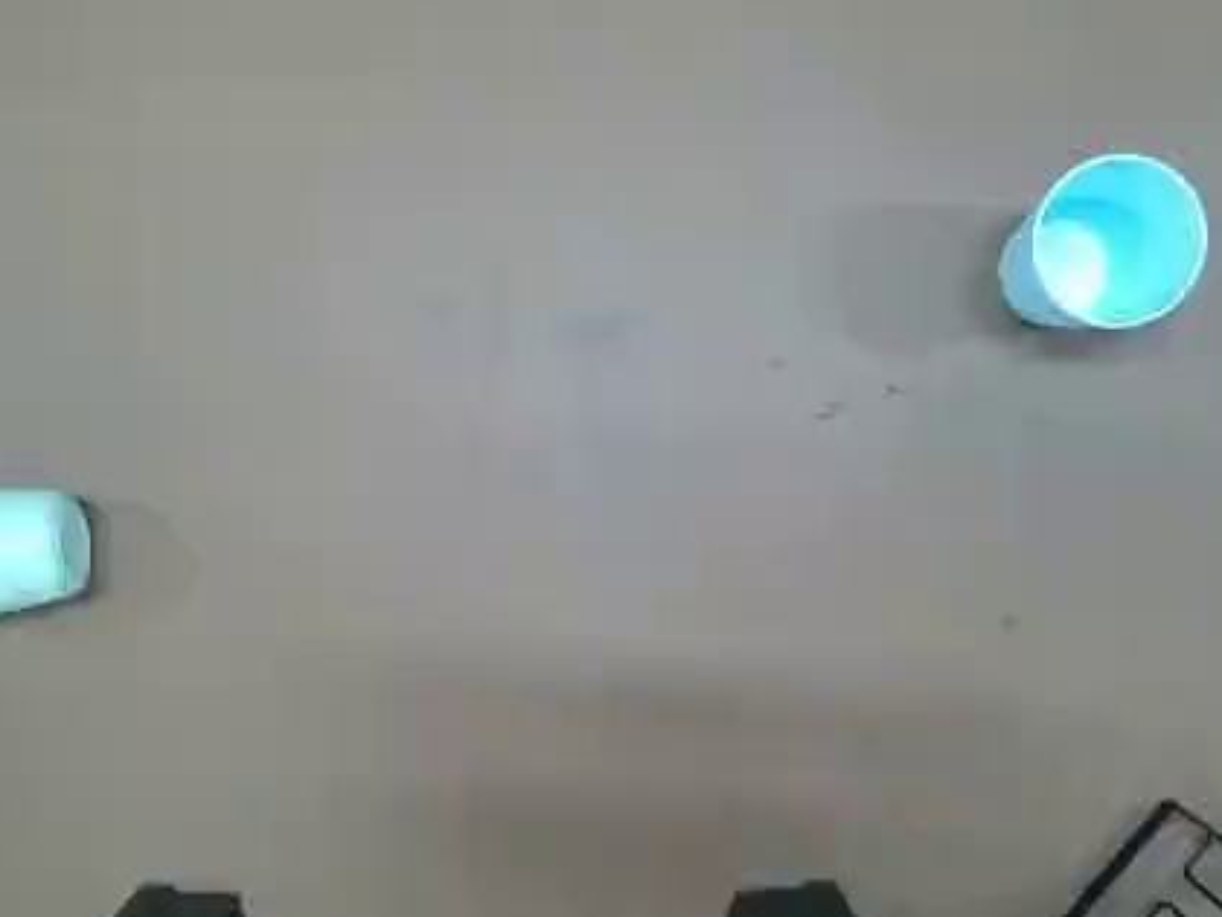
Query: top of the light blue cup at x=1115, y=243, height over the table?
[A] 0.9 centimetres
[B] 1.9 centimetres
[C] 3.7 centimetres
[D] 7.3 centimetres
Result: D
